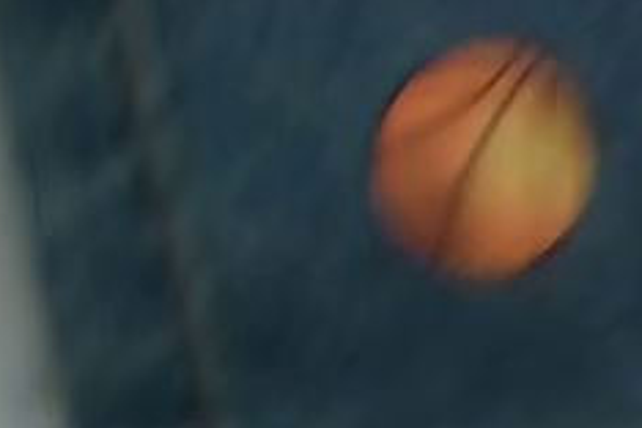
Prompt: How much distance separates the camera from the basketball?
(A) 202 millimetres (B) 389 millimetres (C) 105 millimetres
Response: A

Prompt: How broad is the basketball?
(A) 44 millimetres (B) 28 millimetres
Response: B

